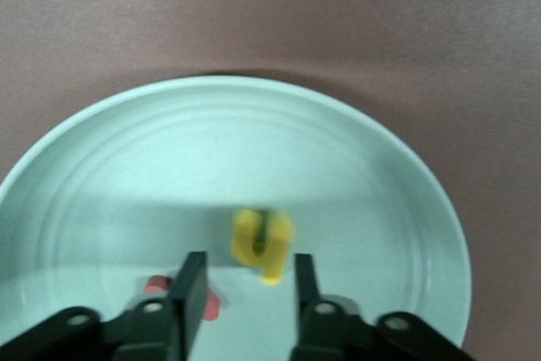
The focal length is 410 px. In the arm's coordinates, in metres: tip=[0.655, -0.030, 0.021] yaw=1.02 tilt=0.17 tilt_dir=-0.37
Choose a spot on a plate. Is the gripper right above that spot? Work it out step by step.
Plate: pixel (93, 183)
Where the gripper would land: (250, 270)
Offset right in the picture ≈ -0.064 m
Offset up in the picture ≈ 0.041 m
Picture right, in the arm's axes = (cos(yaw), sin(yaw)) = (cos(1.02), sin(1.02)) = (0.523, 0.852)
Picture up, in the arm's axes = (-sin(yaw), cos(yaw)) = (-0.852, 0.523)
Move = offset right * picture right + offset up * picture up = -0.064 * (0.523, 0.852) + 0.041 * (-0.852, 0.523) = (-0.068, -0.033) m
New position = tip + move = (0.655, -0.030) + (-0.068, -0.033) = (0.587, -0.063) m
Length of the move = sqrt((-0.068)^2 + (-0.033)^2) = 0.076 m
Lined up (within 0.02 m)? 0.076 >= 0.02, so no
